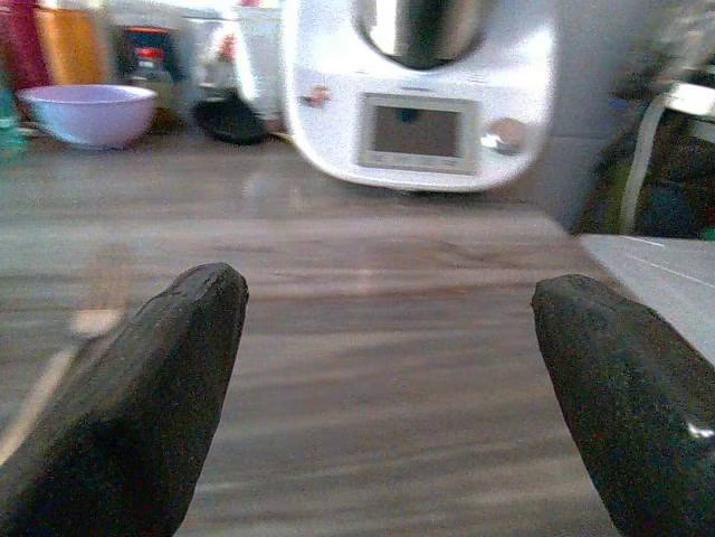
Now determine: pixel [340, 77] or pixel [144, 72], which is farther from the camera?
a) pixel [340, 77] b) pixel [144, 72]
b
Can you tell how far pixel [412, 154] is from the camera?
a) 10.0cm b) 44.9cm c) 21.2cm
b
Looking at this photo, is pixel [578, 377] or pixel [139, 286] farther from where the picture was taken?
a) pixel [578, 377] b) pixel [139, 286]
b
